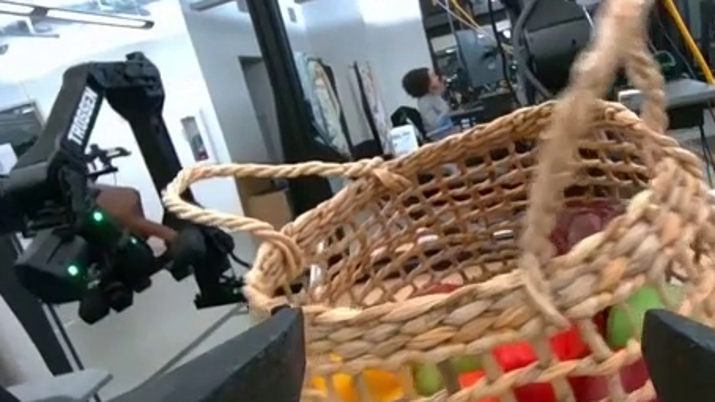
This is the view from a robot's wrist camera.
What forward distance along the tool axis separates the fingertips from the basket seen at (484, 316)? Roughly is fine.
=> 7 cm
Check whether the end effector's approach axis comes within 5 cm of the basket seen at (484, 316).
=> yes
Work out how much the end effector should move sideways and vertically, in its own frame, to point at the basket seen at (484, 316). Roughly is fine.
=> 1 cm right, then 4 cm down
